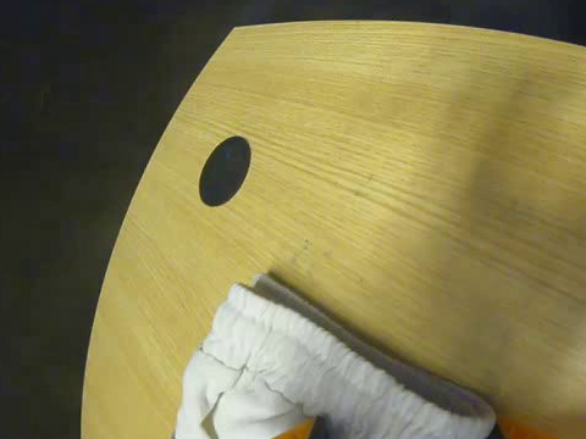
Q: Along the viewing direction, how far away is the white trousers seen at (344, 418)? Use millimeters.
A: 132
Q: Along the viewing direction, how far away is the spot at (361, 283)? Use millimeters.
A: 171
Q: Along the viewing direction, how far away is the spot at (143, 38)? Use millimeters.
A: 315
